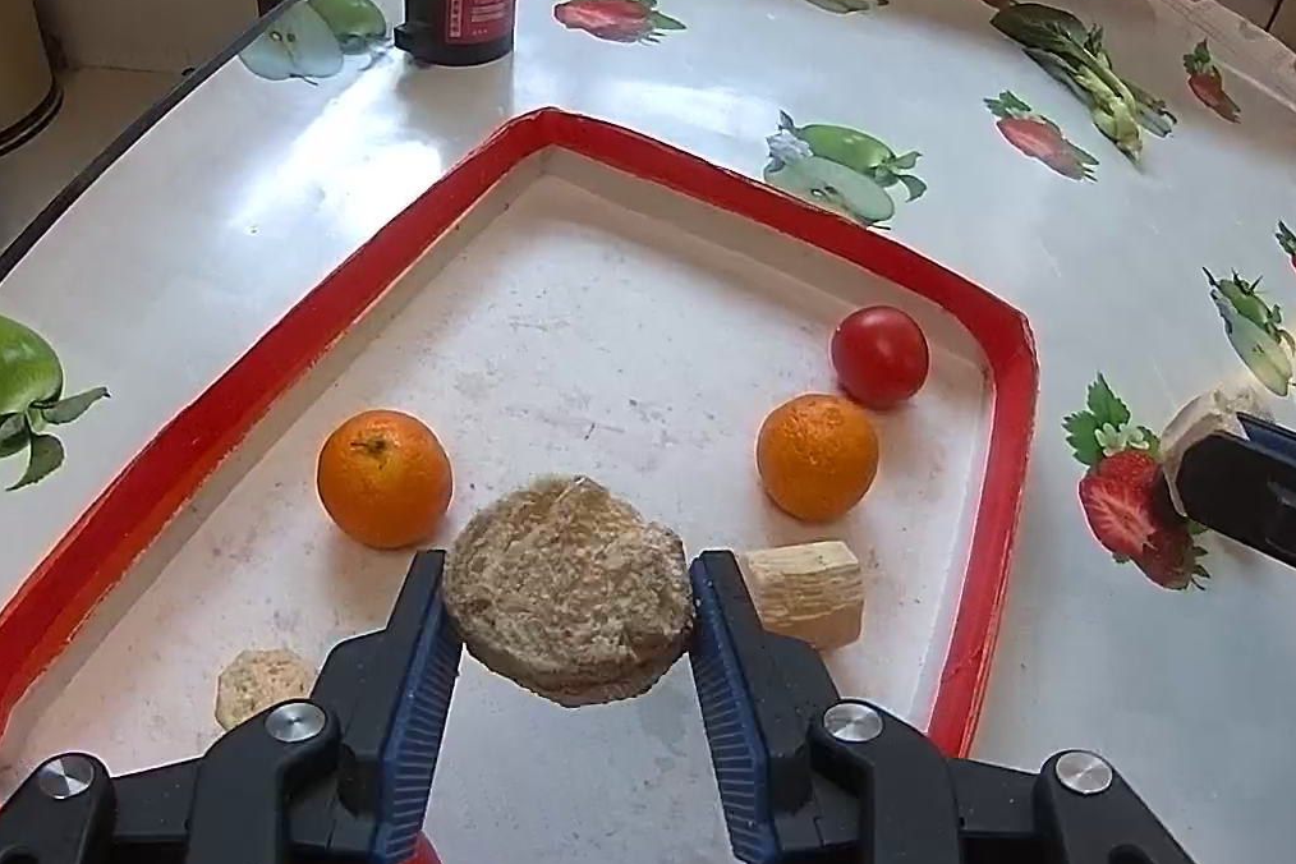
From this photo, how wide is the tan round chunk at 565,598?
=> 35 millimetres
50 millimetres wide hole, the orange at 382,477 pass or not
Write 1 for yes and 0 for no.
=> 1
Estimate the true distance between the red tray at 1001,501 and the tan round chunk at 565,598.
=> 162 millimetres
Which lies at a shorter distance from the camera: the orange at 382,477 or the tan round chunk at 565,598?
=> the tan round chunk
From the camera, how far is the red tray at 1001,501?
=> 204 millimetres
